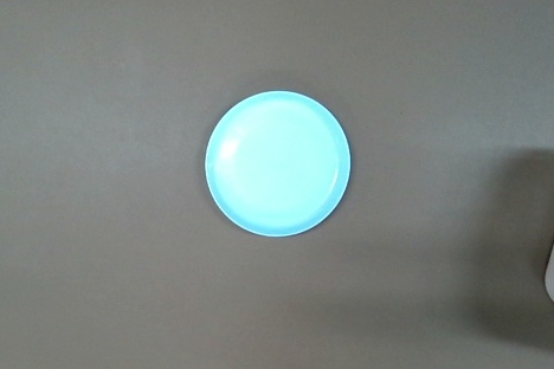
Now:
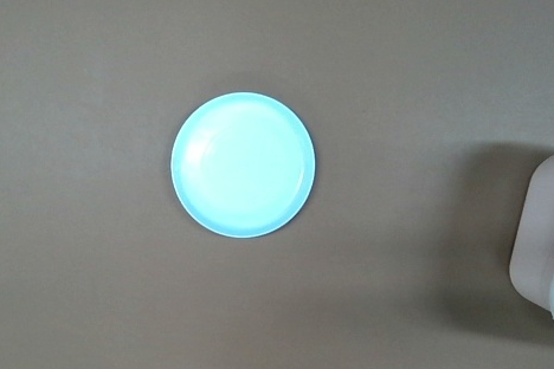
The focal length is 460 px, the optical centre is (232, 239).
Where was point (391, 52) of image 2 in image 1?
[431, 54]
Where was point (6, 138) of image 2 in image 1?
[43, 130]
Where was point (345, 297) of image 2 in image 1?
[374, 300]
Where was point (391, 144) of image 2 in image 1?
[428, 147]
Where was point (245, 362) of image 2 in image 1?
[271, 361]
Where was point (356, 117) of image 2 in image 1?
[394, 119]
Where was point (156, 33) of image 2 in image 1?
[195, 29]
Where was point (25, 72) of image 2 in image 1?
[64, 65]
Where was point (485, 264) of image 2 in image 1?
[520, 272]
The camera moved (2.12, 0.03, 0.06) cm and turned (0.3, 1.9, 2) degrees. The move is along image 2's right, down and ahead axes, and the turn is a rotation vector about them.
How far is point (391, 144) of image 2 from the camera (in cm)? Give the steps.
In image 1: (428, 147)
Lens distortion: small
With the camera's turn undone = (428, 147) rotated by (-0.3, -1.9, -2) degrees = (407, 144)
Disparity in x = 407 - 391 = 16 px
Pixels from centre = 407 - 232 = 175 px
Depth = (focal length × move right - pixels from centre × move ahead) / disparity = (460 × 2.12 - 175 × 0.06) / 16 = (975.2 - 10.5) / 16 = 964.7 / 16 = 60.3 cm
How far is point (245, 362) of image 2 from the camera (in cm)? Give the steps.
In image 1: (271, 361)
Lens distortion: small
With the camera's turn undone = (271, 361) rotated by (-0.3, -1.9, -2) degrees = (260, 362)
Disparity in x = 260 - 245 = 15 px
Pixels from centre = 260 - 232 = 28 px
Depth = (focal length × move right - pixels from centre × move ahead) / disparity = (460 × 2.12 - 28 × 0.06) / 15 = (975.2 - 1.68) / 15 = 973.52 / 15 = 64.9 cm
